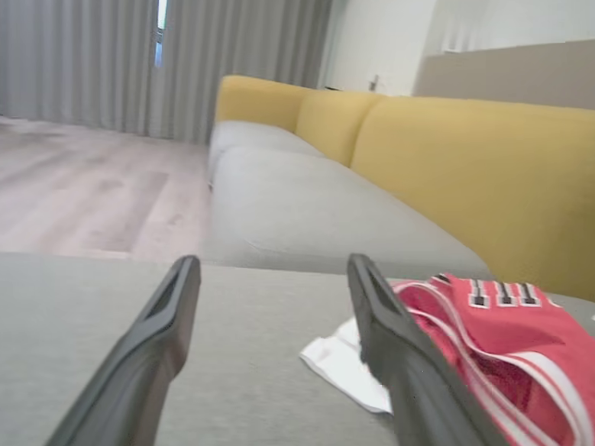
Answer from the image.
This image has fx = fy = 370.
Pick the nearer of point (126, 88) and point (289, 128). Point (289, 128).
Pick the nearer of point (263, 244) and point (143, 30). Point (263, 244).
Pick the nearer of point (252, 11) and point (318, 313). Point (318, 313).
